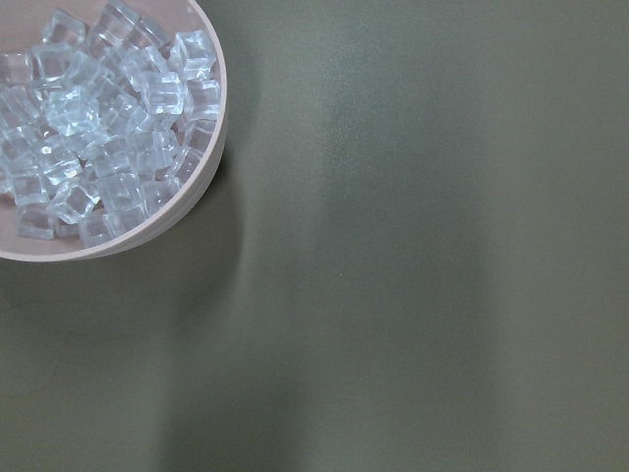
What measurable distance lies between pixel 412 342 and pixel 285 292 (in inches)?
3.93

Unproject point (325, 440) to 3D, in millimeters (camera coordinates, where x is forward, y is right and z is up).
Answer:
(318, 7, -144)

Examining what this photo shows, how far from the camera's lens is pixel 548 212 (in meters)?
0.347

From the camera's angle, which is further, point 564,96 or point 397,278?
point 564,96

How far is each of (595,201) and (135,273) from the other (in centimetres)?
35.6

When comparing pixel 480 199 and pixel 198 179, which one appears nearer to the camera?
pixel 198 179

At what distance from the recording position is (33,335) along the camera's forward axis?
1.113 feet

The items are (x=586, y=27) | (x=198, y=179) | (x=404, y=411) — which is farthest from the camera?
(x=586, y=27)

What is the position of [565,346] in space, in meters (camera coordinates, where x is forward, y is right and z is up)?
(0.326, 0.180, -0.081)

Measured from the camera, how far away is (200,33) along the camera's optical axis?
11.40 inches

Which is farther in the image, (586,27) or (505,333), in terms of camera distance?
(586,27)

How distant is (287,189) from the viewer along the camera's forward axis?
0.357m

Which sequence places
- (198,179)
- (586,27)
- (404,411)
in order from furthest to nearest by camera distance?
(586,27)
(404,411)
(198,179)

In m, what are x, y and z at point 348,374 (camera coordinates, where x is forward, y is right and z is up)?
(0.327, 0.024, -0.100)

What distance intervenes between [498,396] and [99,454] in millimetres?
285

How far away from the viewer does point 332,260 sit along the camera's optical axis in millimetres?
344

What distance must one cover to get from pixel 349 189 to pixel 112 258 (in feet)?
0.627

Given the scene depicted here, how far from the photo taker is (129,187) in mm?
297

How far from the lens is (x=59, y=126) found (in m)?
0.298

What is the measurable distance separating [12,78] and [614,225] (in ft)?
1.486

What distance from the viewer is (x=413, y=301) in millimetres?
336

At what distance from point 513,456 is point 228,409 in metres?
0.201

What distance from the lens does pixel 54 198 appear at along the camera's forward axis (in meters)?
0.306
